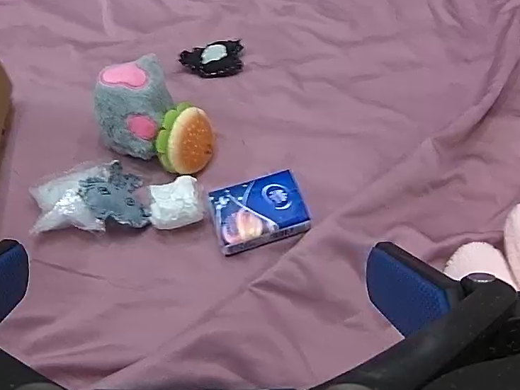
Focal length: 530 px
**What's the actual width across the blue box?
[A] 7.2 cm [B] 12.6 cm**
A

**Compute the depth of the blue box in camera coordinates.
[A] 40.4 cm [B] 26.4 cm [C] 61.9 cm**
A

